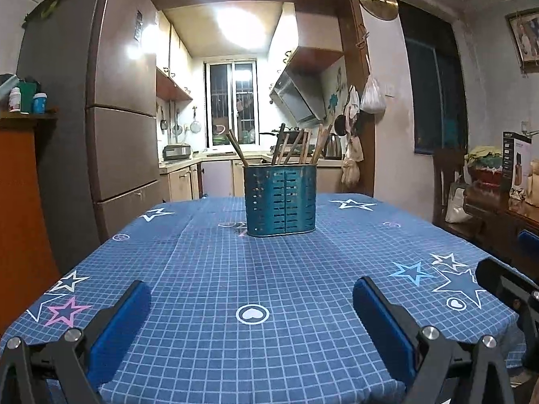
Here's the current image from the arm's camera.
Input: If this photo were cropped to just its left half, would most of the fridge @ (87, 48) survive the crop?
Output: yes
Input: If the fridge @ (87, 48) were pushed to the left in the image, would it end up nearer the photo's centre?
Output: no
